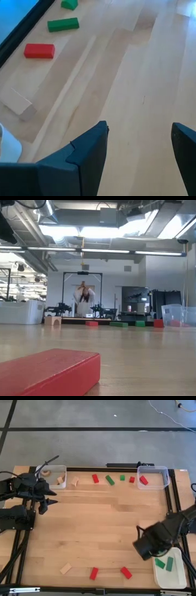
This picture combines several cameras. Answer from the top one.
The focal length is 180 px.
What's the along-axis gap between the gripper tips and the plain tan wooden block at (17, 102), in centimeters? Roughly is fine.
Roughly 20 cm.

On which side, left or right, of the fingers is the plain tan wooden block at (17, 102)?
left

